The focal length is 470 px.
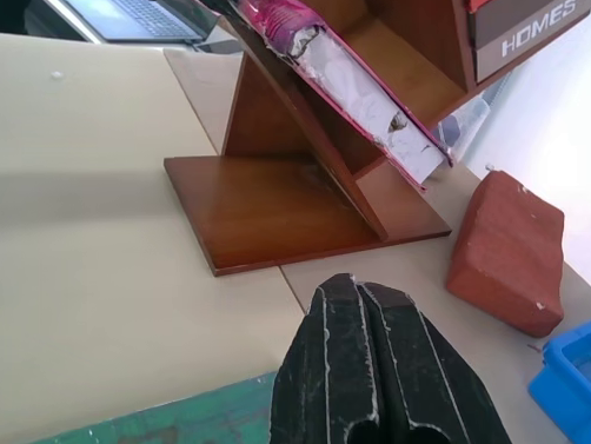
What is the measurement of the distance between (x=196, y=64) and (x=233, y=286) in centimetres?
42.5

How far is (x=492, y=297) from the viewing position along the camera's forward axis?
464 millimetres

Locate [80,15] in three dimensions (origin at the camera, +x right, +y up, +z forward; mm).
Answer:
(-483, 464, 1086)

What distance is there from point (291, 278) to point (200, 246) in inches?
3.49

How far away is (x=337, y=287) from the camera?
7.9 centimetres

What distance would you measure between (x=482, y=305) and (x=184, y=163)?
34.8cm

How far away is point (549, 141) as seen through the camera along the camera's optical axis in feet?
2.941

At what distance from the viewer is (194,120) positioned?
58.9cm

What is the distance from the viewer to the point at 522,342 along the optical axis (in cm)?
45.9

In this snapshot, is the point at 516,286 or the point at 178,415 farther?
the point at 516,286

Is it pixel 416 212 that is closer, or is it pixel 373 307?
pixel 373 307

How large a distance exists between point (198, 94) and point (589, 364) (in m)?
0.572

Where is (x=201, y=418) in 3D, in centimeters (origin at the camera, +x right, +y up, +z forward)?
(-5.9, -12.4, 29.1)

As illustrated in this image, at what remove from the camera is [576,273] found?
0.588m

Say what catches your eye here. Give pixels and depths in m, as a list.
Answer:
- wooden bookshelf (412, 48): 0.442 m

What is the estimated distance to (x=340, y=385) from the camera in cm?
6.0

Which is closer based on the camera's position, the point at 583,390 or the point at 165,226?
the point at 583,390

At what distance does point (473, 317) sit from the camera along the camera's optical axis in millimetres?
466
